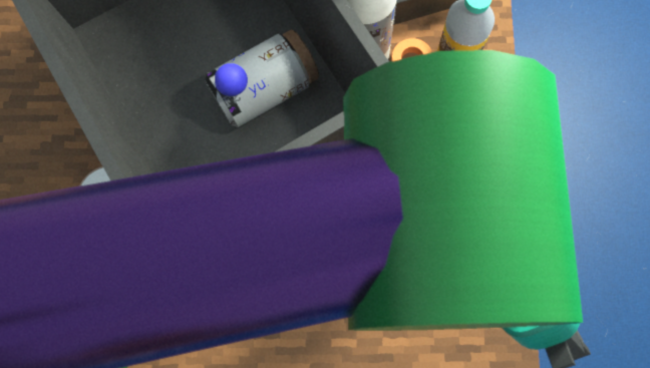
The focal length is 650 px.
<question>Say whether the ball @ (231, 79) is located less than 500 millimetres from the camera that shot this. (Y/N)</question>
<answer>N</answer>
<question>Find which of the surface at (88, 21) and the bottle @ (468, 22) lies farther from the camera. Use a full sentence.</question>
<answer>Depth comparison of the surface at (88, 21) and the bottle @ (468, 22): the farther is the surface at (88, 21).</answer>
<question>What's the distance to the surface at (355, 119) from the camera position in mm? Use a full sentence.</question>
<answer>Along the camera's viewing axis, the surface at (355, 119) is 312 millimetres out.</answer>
